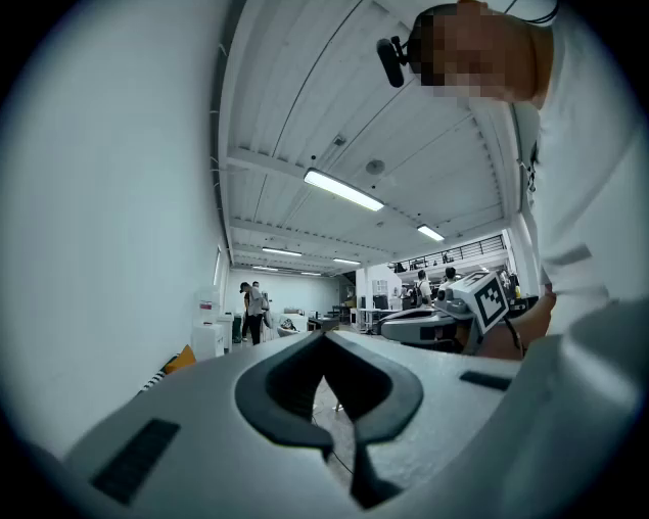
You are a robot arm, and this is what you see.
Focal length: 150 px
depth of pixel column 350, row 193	1.93 m.
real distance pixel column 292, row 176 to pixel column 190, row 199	1.29 m.
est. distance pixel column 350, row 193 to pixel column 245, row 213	2.58 m.
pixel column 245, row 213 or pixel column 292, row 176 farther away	Pixel column 245, row 213.
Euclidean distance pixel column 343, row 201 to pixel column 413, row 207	1.53 m.
